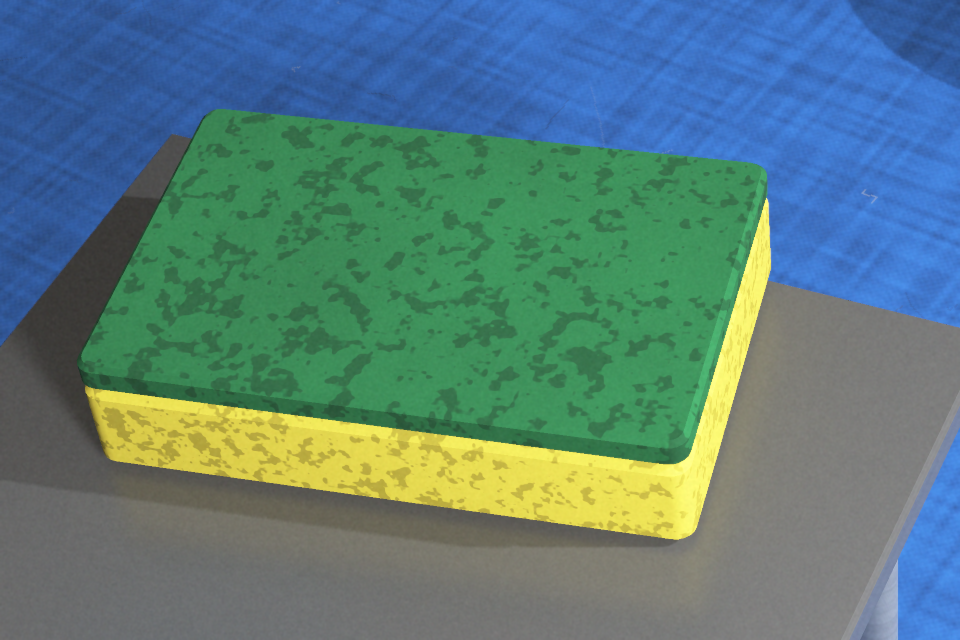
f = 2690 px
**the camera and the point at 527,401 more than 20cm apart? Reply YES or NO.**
YES

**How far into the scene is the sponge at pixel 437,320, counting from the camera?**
47.6cm

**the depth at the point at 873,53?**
68.3cm

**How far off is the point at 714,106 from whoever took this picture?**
67.5cm

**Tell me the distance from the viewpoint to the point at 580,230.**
48.8cm

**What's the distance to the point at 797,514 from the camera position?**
46.9cm

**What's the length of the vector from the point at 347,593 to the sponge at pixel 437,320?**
5.1cm

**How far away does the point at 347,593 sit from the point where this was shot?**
46.7cm

